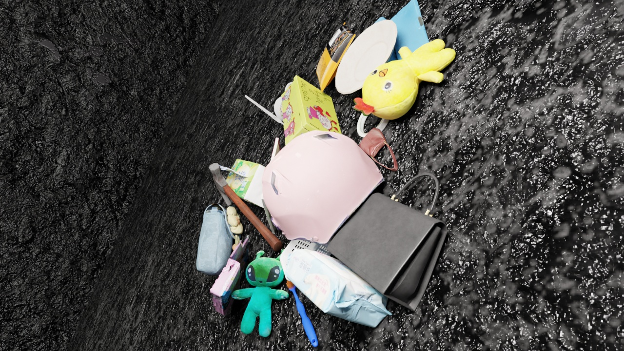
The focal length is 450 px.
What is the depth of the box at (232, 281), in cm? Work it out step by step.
Endpoints: (247, 235), (223, 315)
Physical span ≈ 19.3 cm
Span in the image = √((247 − 223)² + (315 − 235)²) = 84 px
Distance = focal length × physical span / span in the image = 450 × 19.3 / 84 = 103.4 cm
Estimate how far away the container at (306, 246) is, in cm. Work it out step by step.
Endpoints: (283, 270), (325, 245)
Physical span ≈ 9.8 cm
Span in the image = √((325 − 283)² + (270 − 245)²) = 49 px
Distance = focal length × physical span / span in the image = 450 × 9.8 / 49 = 90.0 cm
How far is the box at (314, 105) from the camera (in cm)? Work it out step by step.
Endpoints: (296, 75), (308, 131)
Physical span ≈ 13.8 cm
Span in the image = √((308 − 296)² + (131 − 75)²) = 57 px
Distance = focal length × physical span / span in the image = 450 × 13.8 / 57 = 108.9 cm
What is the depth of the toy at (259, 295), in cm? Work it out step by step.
Endpoints: (278, 258), (242, 332)
Physical span ≈ 17.8 cm
Span in the image = √((278 − 242)² + (332 − 258)²) = 82 px
Distance = focal length × physical span / span in the image = 450 × 17.8 / 82 = 97.7 cm
